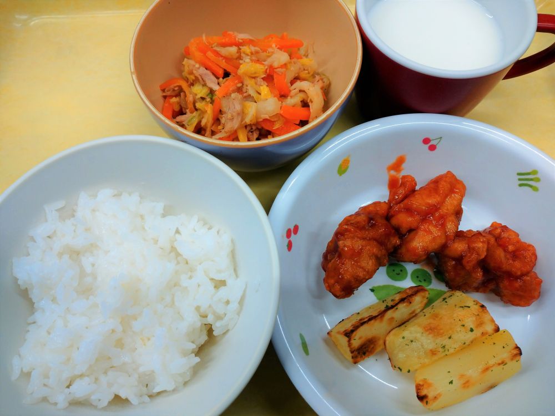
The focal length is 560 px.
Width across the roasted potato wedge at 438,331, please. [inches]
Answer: It's about 0.9 in across.
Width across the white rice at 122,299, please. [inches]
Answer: It's about 4.3 in across.
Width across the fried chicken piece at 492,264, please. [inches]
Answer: It's about 1.3 in across.
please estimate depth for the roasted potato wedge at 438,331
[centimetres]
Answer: About 24.8 cm.
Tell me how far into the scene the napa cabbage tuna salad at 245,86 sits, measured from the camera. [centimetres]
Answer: Around 28.5 cm.
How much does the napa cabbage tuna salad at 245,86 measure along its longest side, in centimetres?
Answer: It's 8.6 cm long.
